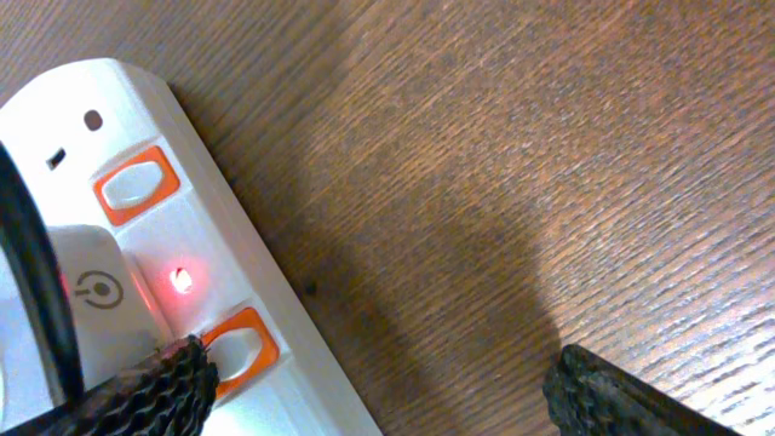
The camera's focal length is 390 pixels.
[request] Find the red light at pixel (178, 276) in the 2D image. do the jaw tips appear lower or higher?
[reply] Lower
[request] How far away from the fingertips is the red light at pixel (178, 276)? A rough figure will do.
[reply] Approx. 2 in
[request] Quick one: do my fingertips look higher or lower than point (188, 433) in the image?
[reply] Higher
